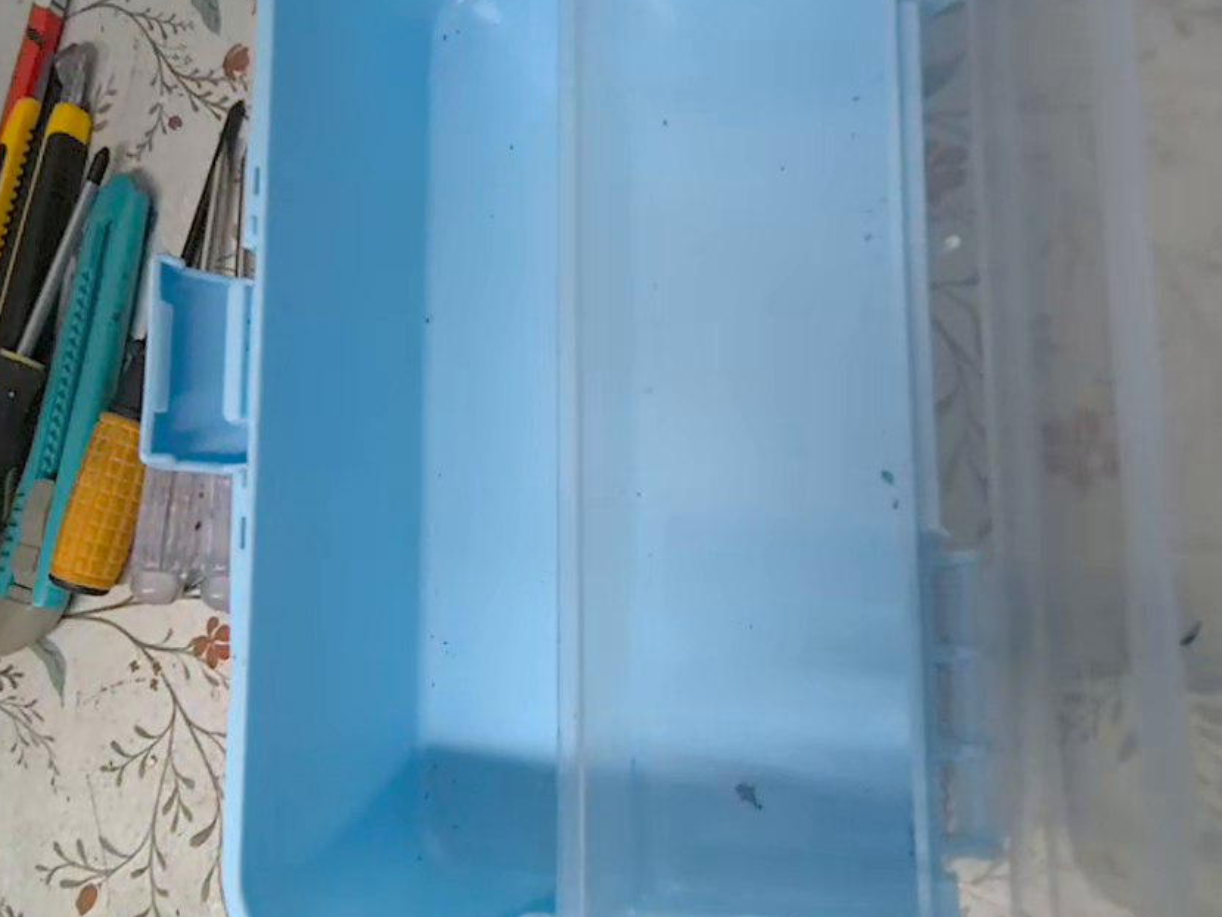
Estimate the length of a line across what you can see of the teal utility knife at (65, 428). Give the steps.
True span ≈ 15.9 cm
Edges: (16, 648), (123, 174)
Span in pixels = √((123 - 16)² + (648 - 174)²) = 486 px
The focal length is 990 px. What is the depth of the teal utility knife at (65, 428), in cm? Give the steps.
Distance = focal length · true span / span in pixels = 990 · 15.9 / 486 = 32.4 cm
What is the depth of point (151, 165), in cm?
35.4
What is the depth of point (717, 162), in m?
0.271
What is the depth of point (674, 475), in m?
0.266
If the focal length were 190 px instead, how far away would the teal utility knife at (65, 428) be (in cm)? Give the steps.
Distance = focal length · true span / span in pixels = 190 · 15.9 / 486 = 6.2 cm
